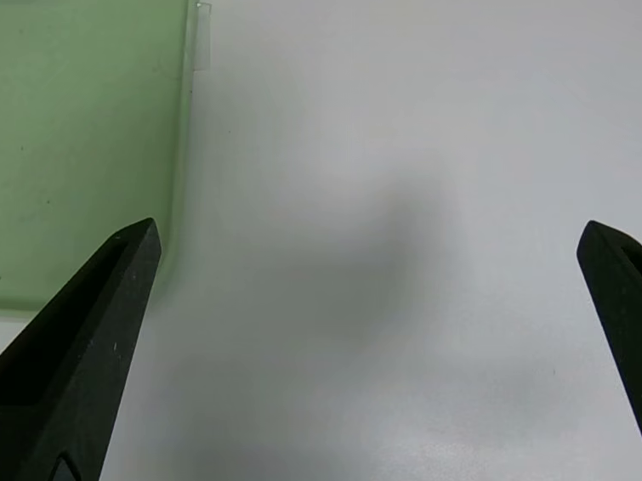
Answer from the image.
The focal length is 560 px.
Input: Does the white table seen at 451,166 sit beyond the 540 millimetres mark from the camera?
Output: nope
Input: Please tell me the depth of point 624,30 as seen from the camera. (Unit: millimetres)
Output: I'd estimate 251 millimetres.
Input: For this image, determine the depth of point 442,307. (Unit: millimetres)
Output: Maybe 228 millimetres.
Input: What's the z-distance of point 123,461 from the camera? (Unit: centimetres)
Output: I'd say 21.7 centimetres.
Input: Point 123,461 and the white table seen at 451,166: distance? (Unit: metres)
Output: They're about 0.182 metres apart.
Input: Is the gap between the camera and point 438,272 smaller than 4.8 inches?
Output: nope
